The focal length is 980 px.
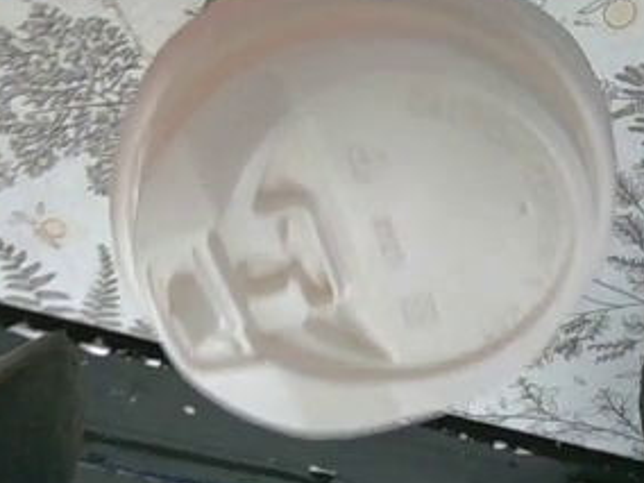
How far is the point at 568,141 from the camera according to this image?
159 mm

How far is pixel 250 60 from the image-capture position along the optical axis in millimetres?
151

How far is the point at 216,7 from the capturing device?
15.7 cm

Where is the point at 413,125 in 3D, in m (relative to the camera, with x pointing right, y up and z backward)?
(0.015, 0.018, -0.155)

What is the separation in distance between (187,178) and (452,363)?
63 mm

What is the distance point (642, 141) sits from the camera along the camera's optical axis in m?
0.297

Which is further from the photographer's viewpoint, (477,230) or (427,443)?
(427,443)

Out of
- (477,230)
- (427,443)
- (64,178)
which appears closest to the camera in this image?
(477,230)

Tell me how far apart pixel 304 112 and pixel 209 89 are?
0.015 metres

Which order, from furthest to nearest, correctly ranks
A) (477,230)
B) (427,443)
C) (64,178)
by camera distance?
(427,443) > (64,178) > (477,230)

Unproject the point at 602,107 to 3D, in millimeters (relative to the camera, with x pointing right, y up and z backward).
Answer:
(47, 23, -163)

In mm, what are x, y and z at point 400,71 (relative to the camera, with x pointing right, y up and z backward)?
(12, 26, -151)

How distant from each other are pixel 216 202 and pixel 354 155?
2.5cm

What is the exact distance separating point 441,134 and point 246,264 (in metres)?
0.042

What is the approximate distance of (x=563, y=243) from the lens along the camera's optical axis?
17.1 cm

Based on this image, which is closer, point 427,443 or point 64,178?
point 64,178

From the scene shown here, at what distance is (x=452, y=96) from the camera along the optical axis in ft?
0.503

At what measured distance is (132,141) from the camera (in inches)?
6.55

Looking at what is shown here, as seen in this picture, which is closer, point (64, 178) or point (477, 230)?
point (477, 230)

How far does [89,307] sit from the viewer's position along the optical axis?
344 mm

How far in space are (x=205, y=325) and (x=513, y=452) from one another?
242mm

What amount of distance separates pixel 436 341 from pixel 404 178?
0.039 m

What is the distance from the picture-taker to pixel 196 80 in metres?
0.155
